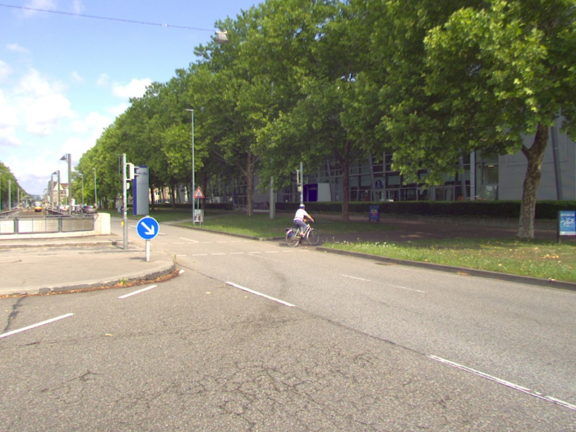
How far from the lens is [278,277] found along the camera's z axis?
13.0 m

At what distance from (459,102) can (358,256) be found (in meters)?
6.39

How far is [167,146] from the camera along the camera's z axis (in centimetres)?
5255

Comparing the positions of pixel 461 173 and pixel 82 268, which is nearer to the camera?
pixel 82 268

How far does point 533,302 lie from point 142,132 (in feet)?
178

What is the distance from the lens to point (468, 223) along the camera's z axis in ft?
103

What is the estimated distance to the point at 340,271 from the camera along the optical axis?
1460 cm

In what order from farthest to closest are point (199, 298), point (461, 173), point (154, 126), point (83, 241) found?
point (154, 126)
point (83, 241)
point (461, 173)
point (199, 298)

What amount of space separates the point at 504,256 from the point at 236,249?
10429 millimetres

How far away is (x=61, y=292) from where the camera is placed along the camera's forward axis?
8.94 metres

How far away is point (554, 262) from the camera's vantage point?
15.7 meters

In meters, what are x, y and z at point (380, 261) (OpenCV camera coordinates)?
(3.08, 1.49, 16.16)

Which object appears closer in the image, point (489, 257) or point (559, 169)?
point (489, 257)

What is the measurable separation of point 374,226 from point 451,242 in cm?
1033

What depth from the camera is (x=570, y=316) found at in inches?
345

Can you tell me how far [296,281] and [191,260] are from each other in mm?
5266

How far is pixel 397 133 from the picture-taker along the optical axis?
61.2ft

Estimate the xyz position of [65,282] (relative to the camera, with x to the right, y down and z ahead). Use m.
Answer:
(-4.80, 1.40, 9.91)

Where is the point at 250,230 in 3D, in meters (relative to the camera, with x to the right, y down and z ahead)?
(-2.52, 0.92, 31.41)

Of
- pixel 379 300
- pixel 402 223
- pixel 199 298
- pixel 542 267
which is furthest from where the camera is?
pixel 402 223

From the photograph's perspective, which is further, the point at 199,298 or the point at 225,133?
the point at 225,133

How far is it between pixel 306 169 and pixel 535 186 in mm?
22678

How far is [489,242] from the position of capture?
2368 cm
